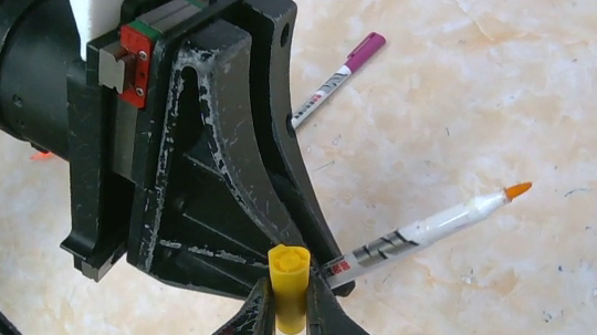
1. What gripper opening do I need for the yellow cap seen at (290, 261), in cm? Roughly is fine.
~1 centimeter
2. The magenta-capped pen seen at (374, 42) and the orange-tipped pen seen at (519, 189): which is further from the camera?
the magenta-capped pen
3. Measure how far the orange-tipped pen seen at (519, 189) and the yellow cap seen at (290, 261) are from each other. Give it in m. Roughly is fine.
~0.07 meters
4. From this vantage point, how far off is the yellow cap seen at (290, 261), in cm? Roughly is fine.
~13 centimeters
